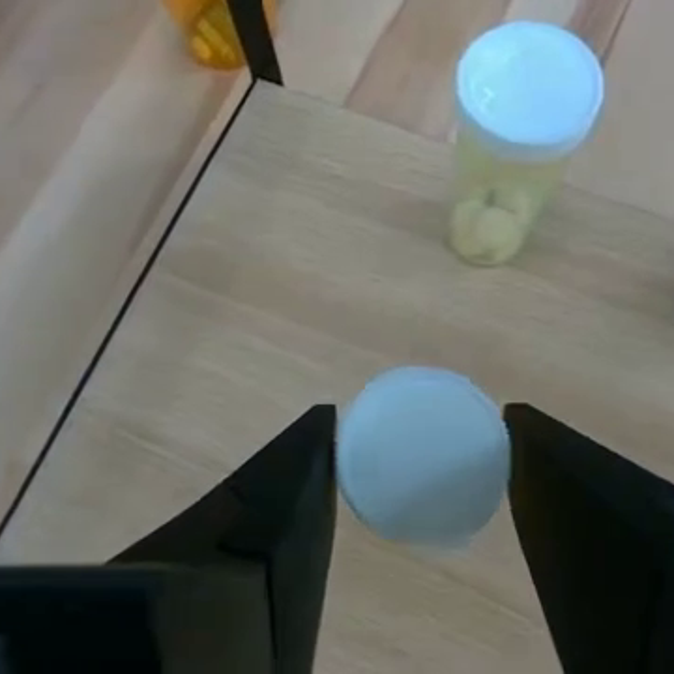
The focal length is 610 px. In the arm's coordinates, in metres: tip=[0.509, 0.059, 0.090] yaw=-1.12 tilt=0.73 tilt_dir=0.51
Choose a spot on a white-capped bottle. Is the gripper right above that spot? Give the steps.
White-capped bottle: at (422, 455)
Spot straight below the gripper: (434, 436)
Error right in the picture ≈ -0.003 m
Error up in the picture ≈ -0.005 m
Picture right, in the arm's axes = (cos(yaw), sin(yaw)) = (cos(-1.12), sin(-1.12)) = (0.436, -0.900)
Picture up, in the arm's axes = (-sin(yaw), cos(yaw)) = (0.900, 0.436)
Move = error right × picture right + error up × picture up = -0.003 × (0.436, -0.900) + (-0.005) × (0.900, 0.436) = (-0.006, 0.001) m
Goal = tip + move = (0.509, 0.059) + (-0.006, 0.001) = (0.503, 0.060) m
Distance to move = √((-0.006)² + 0.001²) = 0.006 m
Lined up (within 0.02 m)? 0.006 < 0.02, so yes
